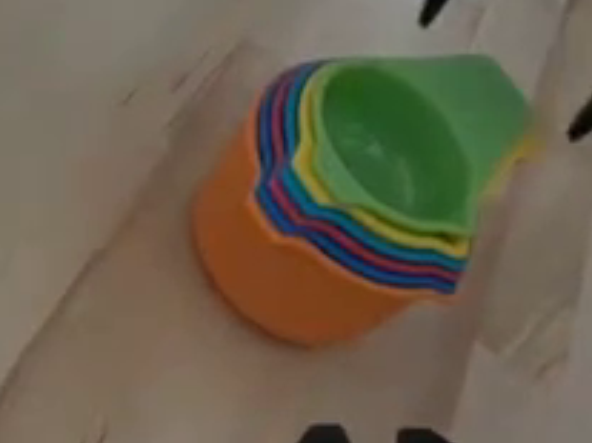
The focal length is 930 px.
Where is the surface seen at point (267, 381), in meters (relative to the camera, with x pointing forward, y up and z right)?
(0.306, -0.054, -0.010)

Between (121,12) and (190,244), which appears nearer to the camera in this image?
(190,244)

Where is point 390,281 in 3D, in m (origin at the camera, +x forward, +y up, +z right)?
(0.284, -0.019, 0.029)

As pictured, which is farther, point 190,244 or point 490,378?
point 490,378

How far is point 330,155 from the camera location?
0.276 m

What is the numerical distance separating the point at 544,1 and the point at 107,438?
0.409 metres

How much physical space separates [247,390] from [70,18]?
0.150m

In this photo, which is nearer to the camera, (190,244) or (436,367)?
(190,244)

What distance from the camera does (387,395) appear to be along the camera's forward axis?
1.093ft

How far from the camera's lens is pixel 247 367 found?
305mm

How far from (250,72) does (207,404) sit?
15.0cm

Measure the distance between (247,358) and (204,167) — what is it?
0.250 ft

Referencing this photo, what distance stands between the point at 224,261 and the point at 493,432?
0.133 m

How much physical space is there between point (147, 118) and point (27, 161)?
0.175 ft

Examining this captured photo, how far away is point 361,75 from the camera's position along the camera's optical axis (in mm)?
303

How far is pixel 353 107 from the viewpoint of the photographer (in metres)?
0.305

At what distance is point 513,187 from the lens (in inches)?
17.58

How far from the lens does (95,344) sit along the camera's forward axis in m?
0.279

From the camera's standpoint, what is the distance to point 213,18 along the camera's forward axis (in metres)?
0.387

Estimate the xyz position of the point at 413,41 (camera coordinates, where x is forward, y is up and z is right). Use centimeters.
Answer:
(46.2, 8.7, 5.7)

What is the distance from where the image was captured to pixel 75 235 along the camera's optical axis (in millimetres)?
295
